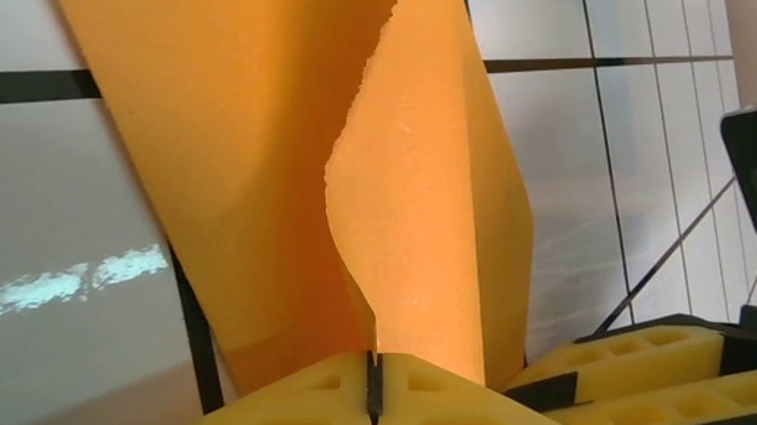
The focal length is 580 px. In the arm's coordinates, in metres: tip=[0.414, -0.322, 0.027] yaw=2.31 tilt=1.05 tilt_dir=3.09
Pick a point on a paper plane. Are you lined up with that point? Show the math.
Paper plane: pixel (254, 139)
Going straight down, the gripper lands at: (304, 373)
Offset right in the picture ~ -0.017 m
Offset up in the picture ~ 0.039 m
Picture right, in the arm's axes = (cos(yaw), sin(yaw)) = (cos(2.31), sin(2.31)) = (-0.674, 0.739)
Picture up, in the arm's axes = (-sin(yaw), cos(yaw)) = (-0.739, -0.674)
Move = offset right * picture right + offset up * picture up = -0.017 * (-0.674, 0.739) + 0.039 * (-0.739, -0.674) = (-0.017, -0.039) m
Goal = tip + move = (0.414, -0.322) + (-0.017, -0.039) = (0.397, -0.361) m
Distance to move = sqrt((-0.017)**2 + (-0.039)**2) = 0.043 m
Lined up (within 0.02 m)? 0.043 >= 0.02, so no
